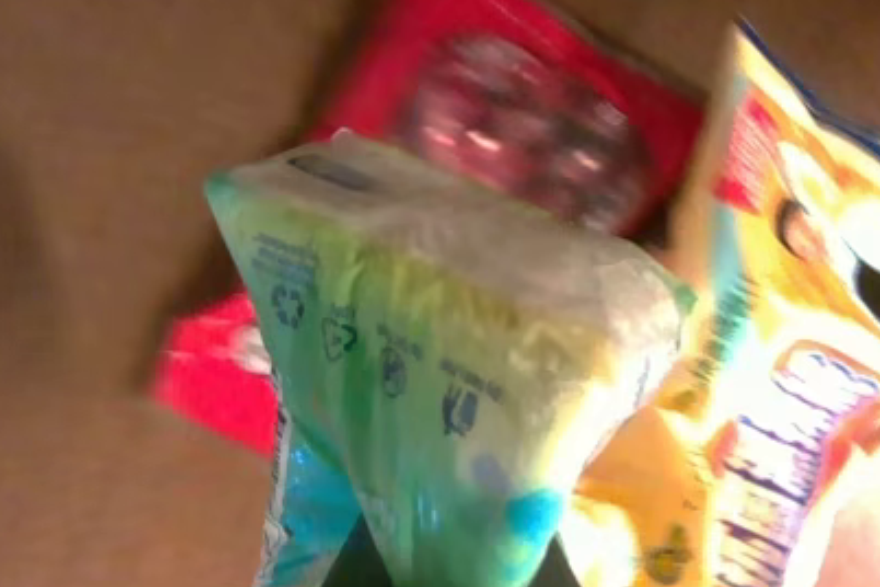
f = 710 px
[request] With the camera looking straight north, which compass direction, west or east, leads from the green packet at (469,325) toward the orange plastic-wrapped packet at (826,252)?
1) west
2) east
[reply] 2
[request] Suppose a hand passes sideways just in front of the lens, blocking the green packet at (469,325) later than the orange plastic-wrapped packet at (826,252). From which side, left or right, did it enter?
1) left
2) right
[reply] 2
